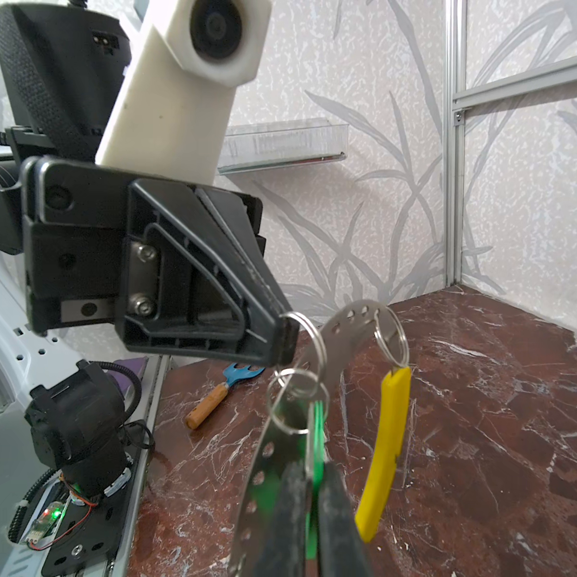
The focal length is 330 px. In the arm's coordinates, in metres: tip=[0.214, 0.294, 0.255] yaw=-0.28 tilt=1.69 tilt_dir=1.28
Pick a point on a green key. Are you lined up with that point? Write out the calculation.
Green key: at (313, 439)
Spot straight below the gripper: (303, 476)
Error right in the image ~ 0.005 m
Error up in the image ~ -0.004 m
Image right, in the arm's axes = (cos(yaw), sin(yaw)) = (cos(-0.28), sin(-0.28)) = (0.961, -0.276)
Image up, in the arm's axes = (-sin(yaw), cos(yaw)) = (0.276, 0.961)
Move = error right * image right + error up * image up = 0.005 * (0.961, -0.276) + (-0.004) * (0.276, 0.961) = (0.004, -0.005) m
Target = tip + move = (0.214, 0.294) + (0.004, -0.005) = (0.218, 0.289) m
Distance to move = sqrt(0.004**2 + (-0.005)**2) = 0.006 m
Lined up (within 0.02 m)? 0.006 < 0.02, so yes
